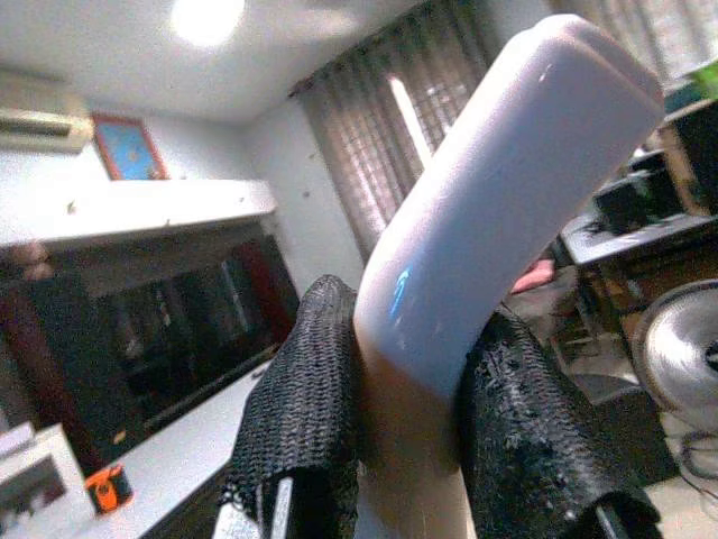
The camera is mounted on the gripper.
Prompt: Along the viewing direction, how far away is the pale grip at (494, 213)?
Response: 6.7 centimeters

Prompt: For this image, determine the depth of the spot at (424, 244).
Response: 6.9 centimeters

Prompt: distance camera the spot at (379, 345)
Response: 7.1 centimeters

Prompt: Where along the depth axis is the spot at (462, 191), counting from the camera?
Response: 6.8 centimeters

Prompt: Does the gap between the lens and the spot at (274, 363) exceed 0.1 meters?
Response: No

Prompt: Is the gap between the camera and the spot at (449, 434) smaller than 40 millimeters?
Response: No

